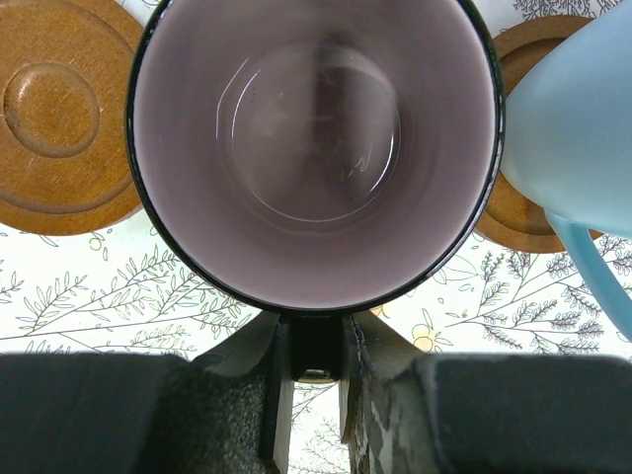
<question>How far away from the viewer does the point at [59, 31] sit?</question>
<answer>roughly 16.2 cm</answer>
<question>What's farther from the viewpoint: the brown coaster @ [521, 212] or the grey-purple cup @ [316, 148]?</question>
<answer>the brown coaster</answer>
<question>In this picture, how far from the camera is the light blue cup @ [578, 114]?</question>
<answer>roughly 11.3 cm</answer>
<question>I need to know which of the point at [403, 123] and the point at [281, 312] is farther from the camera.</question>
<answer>the point at [403, 123]</answer>
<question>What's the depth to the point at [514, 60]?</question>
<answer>roughly 17.3 cm</answer>
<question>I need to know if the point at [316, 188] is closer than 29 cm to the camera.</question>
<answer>yep</answer>
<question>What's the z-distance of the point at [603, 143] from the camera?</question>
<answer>roughly 10.4 cm</answer>
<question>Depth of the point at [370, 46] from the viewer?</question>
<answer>roughly 11.4 cm</answer>
